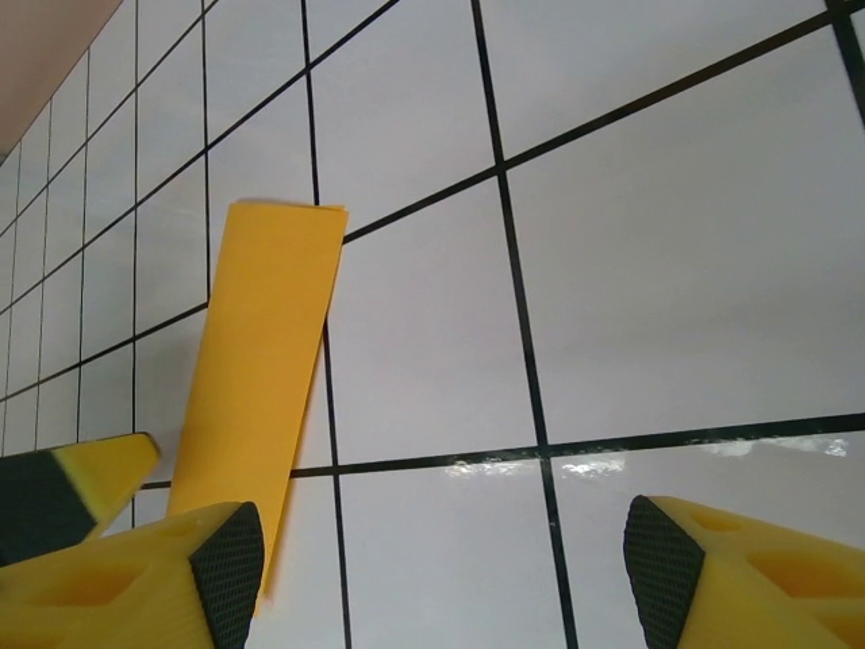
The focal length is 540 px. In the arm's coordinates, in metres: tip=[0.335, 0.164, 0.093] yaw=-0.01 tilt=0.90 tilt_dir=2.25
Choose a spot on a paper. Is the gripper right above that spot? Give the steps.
Paper: at (264, 380)
Spot straight below the gripper: (618, 486)
Error right in the picture ≈ -0.175 m
Error up in the picture ≈ 0.043 m
Picture right, in the arm's axes = (cos(yaw), sin(yaw)) = (cos(-0.01), sin(-0.01)) = (1.000, -0.010)
Picture up, in the arm's axes = (-sin(yaw), cos(yaw)) = (0.010, 1.000)
Move = error right × picture right + error up × picture up = -0.175 × (1.000, -0.010) + 0.043 × (0.010, 1.000) = (-0.175, 0.045) m
Target = tip + move = (0.335, 0.164) + (-0.175, 0.045) = (0.160, 0.209) m
Distance to move = √((-0.175)² + 0.045²) = 0.181 m
Lined up (within 0.02 m)? 0.181 ≥ 0.02, so no
